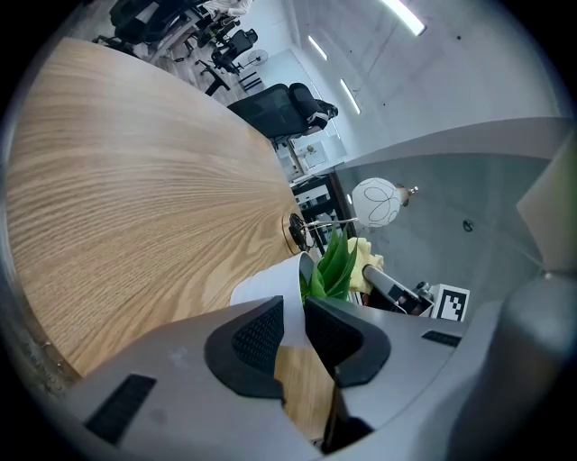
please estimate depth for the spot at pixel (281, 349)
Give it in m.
Roughly 0.18 m from the viewpoint.
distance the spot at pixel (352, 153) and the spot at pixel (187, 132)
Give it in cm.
roughly 554 cm
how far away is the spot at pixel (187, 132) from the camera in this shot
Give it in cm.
I'd estimate 15 cm.
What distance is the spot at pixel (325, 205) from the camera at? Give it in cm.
Roughly 78 cm from the viewpoint.
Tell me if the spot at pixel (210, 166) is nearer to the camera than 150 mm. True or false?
false
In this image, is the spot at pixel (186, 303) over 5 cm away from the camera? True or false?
true
